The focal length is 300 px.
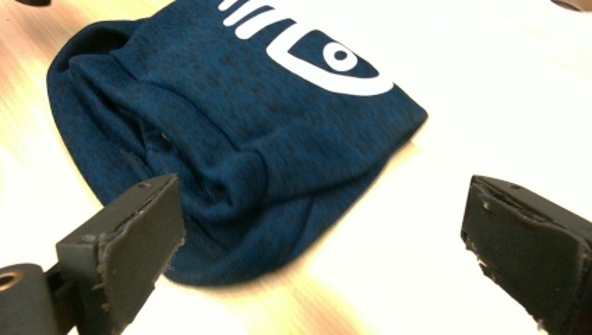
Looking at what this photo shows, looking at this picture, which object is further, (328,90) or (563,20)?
(563,20)

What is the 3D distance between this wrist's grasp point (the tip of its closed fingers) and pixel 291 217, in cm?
5.5

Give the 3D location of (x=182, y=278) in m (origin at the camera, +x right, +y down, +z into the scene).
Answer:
(-0.058, 0.057, 0.154)

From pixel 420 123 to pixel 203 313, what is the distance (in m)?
0.171

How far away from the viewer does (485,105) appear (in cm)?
22.2

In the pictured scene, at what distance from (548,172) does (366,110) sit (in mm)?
127

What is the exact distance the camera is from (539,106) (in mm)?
221

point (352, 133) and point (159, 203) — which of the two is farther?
point (352, 133)

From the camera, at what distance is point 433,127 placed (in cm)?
21.2

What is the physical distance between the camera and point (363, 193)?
0.187 metres

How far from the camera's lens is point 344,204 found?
0.176 m

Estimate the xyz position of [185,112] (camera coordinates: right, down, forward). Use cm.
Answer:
(-6.2, -3.1, 16.9)

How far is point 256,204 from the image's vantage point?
15.8 centimetres

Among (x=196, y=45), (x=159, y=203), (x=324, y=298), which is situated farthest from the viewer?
(x=196, y=45)

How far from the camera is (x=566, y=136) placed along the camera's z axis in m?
0.208

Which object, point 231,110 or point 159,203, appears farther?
point 231,110

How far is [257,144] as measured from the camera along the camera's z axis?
0.162 metres

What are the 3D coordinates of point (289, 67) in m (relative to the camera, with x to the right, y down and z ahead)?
(-0.003, -0.060, 0.183)

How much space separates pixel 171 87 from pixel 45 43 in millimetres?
162

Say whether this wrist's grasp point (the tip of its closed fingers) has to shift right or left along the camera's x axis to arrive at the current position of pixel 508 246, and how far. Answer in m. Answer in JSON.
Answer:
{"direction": "right", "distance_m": 0.043}

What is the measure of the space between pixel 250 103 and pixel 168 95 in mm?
49

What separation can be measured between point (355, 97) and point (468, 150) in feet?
0.289

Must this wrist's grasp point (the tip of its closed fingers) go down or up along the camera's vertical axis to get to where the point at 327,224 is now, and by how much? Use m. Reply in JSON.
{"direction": "down", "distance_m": 0.025}

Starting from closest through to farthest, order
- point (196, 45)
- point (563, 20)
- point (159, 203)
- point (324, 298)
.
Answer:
point (159, 203)
point (324, 298)
point (196, 45)
point (563, 20)

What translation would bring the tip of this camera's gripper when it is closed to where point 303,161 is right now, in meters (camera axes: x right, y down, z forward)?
(-0.004, -0.010, 0.054)

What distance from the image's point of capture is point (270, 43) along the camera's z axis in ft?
0.627

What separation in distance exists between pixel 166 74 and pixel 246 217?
0.332 ft
